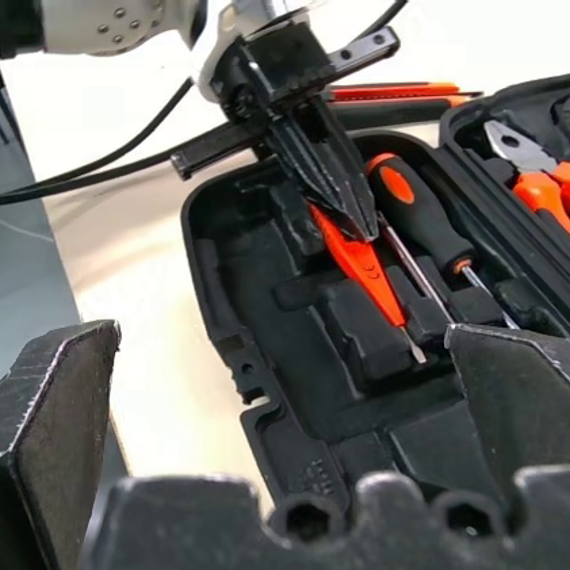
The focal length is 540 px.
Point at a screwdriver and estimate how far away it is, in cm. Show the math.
Location: (412, 209)
Endpoints: (414, 242), (445, 214)
Size in pixels = sqrt((445 - 414)**2 + (242 - 214)**2) = 42 px
Physical size ~ 2.0 cm
Distance from the camera = focal length * physical size / size in pixels = 540 * 2.0 / 42 = 25.7 cm
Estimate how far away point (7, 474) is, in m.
0.058
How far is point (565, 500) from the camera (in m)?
0.049
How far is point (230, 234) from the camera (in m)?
0.284
